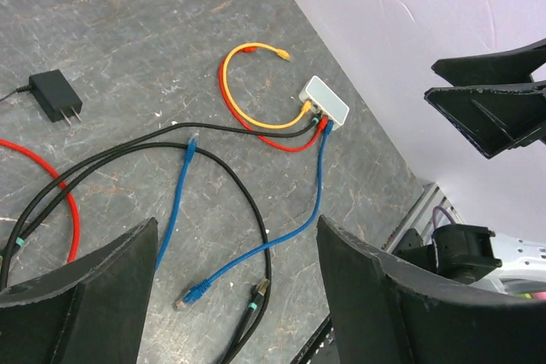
Prompt: Set the gripper width for the black adapter @ column 55, row 95: how wide is it? No need to be exact. Don't use digits.
Response: Thirty-eight millimetres

Prompt: What's the camera's distance to the black adapter @ column 55, row 95? No need to be exact. Don't use digits.
Response: Three hundred sixty-three millimetres

